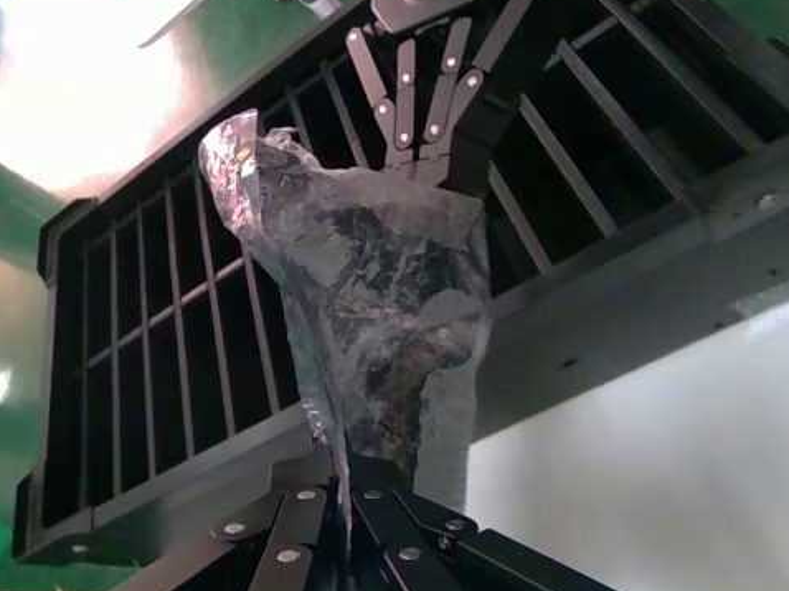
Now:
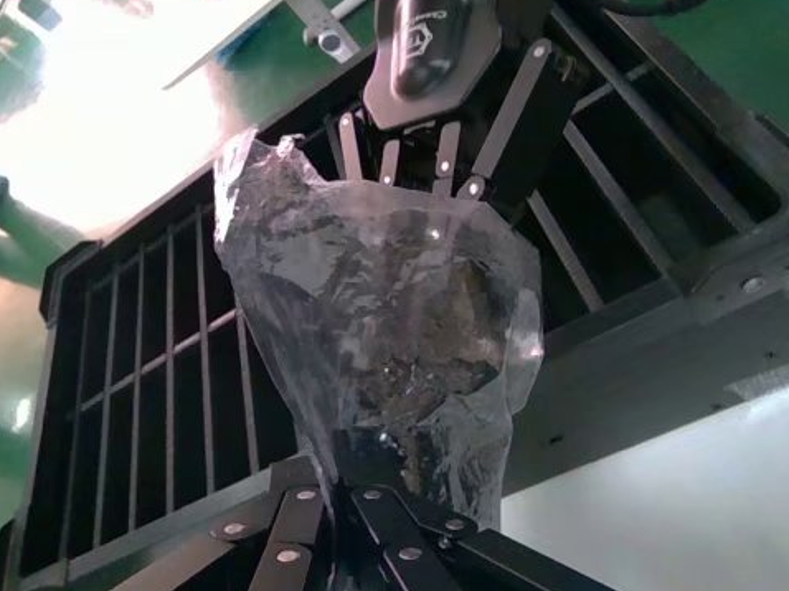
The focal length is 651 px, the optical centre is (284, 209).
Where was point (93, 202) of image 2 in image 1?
[64, 169]
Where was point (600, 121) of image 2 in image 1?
[605, 54]
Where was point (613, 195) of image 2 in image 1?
[623, 124]
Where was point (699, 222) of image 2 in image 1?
[704, 148]
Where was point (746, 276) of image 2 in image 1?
[761, 193]
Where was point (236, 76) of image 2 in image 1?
[206, 36]
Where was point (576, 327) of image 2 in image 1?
[597, 251]
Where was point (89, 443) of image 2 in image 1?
[100, 397]
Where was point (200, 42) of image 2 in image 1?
out of view
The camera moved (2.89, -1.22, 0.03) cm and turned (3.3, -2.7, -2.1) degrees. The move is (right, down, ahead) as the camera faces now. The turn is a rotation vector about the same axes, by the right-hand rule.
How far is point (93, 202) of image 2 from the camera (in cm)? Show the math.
In image 1: (64, 169)
Lens distortion: small
With the camera's turn undone = (64, 169) rotated by (-3.3, 2.7, 2.1) degrees = (99, 200)
Disparity in x = 99 - 93 = 6 px, too small to triangulate
Depth ~ 280.6 cm
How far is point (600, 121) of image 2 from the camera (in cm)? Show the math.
In image 1: (605, 54)
Lens distortion: small
With the camera's turn undone = (605, 54) rotated by (-3.3, 2.7, 2.1) degrees = (645, 102)
Disparity in x = 645 - 600 = 45 px
Pixels from centre = 645 - 284 = 361 px
Depth = (focal length * move right - pixels from centre * move ahead) / disparity = (651 * 2.89 - 361 * 0.03) / 45 = (1881.39 - 10.83) / 45 = 1870.56 / 45 = 41.6 cm
